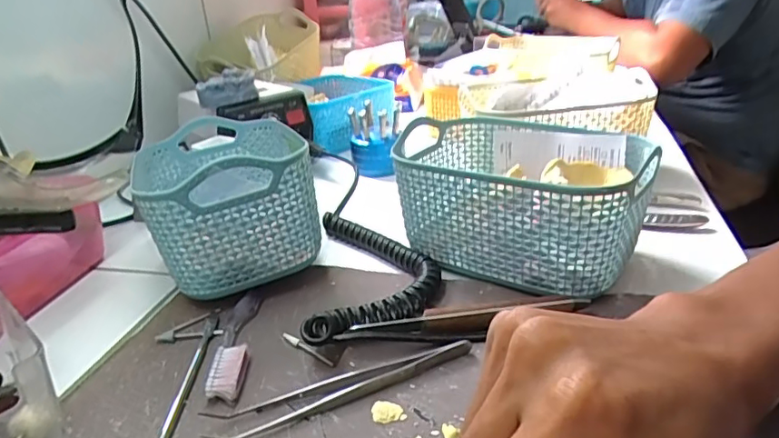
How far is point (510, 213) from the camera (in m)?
0.36
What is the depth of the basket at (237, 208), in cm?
42.6
